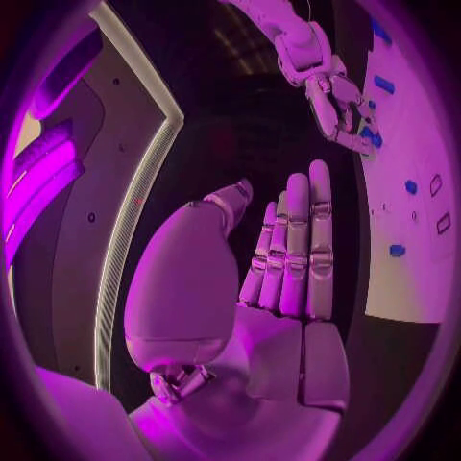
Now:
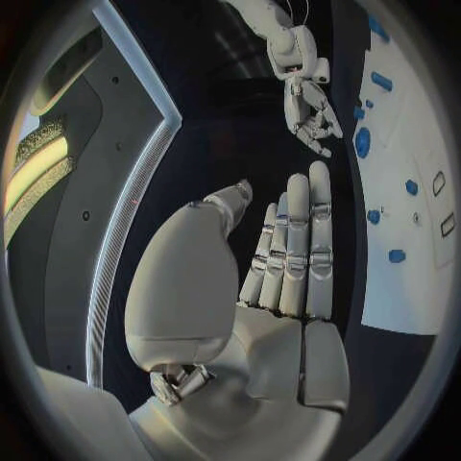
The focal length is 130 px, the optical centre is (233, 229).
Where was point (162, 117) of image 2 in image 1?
[164, 117]
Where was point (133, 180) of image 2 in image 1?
[137, 180]
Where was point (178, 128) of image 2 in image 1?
[180, 126]
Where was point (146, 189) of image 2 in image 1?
[150, 189]
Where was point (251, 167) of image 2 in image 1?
[254, 164]
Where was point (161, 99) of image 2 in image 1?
[163, 98]
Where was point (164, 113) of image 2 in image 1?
[166, 113]
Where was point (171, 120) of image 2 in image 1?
[173, 119]
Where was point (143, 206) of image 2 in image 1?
[148, 205]
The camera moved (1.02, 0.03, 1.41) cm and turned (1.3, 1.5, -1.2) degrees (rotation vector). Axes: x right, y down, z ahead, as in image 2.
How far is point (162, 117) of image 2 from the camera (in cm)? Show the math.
Match in image 1: (164, 117)
Lens distortion: too large to triangulate
Depth ≈ 117.3 cm
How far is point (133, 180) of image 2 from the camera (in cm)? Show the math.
Match in image 1: (137, 180)
Lens distortion: too large to triangulate
Depth ≈ 91.6 cm
